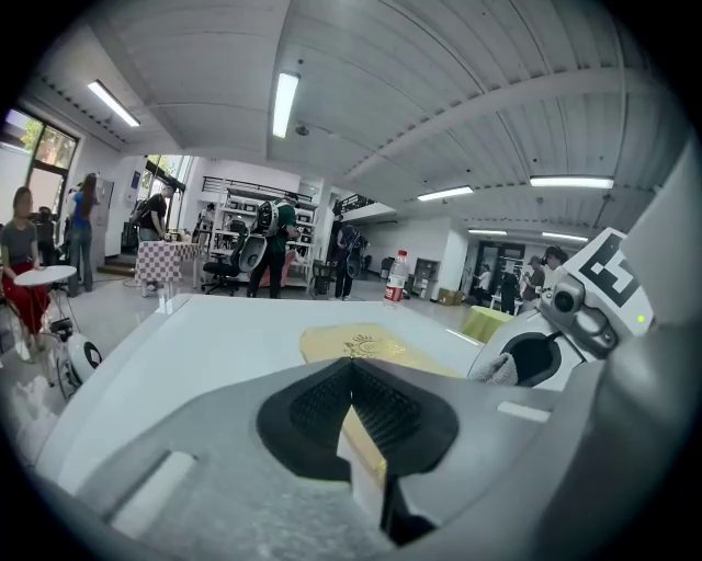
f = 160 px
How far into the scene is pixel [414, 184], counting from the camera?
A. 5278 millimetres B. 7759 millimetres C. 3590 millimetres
C. 3590 millimetres
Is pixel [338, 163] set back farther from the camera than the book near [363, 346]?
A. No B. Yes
B. Yes
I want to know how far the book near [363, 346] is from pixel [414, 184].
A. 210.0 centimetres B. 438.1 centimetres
B. 438.1 centimetres
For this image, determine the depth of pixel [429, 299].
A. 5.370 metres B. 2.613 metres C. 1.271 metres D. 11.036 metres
A. 5.370 metres
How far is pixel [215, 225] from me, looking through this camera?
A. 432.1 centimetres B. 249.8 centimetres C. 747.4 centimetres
B. 249.8 centimetres
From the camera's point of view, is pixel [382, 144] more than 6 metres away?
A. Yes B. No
B. No
